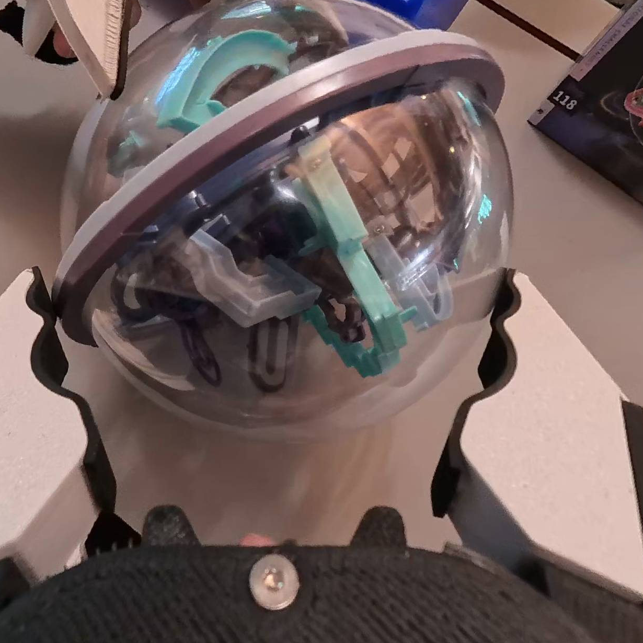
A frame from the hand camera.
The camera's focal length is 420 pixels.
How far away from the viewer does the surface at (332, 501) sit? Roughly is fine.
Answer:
It's roughly 22 centimetres from the lens.
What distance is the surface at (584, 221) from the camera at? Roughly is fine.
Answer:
Somewhere near 36 centimetres.
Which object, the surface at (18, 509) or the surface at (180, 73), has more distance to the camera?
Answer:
The surface at (180, 73), by depth.
